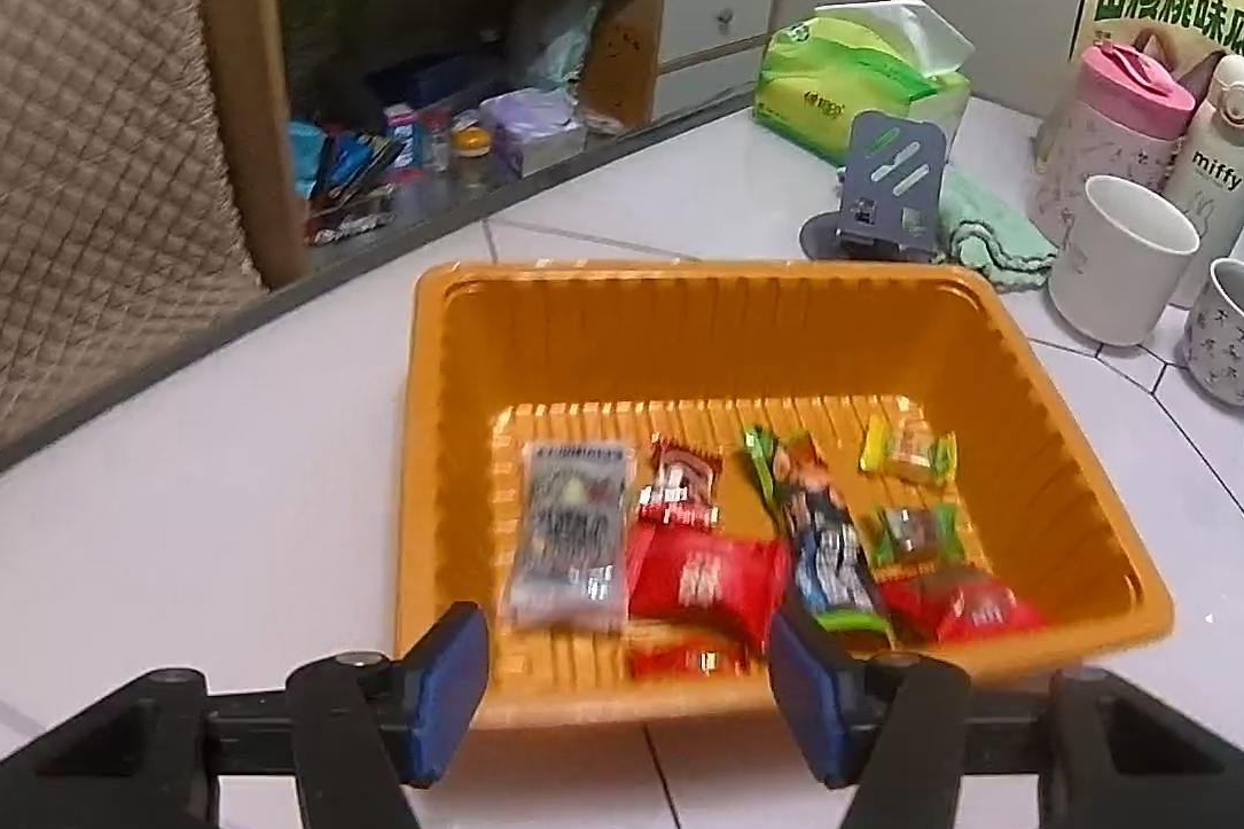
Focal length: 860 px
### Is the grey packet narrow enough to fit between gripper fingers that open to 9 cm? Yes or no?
Yes.

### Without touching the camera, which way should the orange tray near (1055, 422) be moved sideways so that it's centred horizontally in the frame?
Left.

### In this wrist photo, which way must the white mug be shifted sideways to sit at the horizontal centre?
Left.

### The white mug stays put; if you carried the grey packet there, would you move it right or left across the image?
Right.

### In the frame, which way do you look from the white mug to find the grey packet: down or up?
Down.

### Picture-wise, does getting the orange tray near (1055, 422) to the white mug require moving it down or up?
Up.

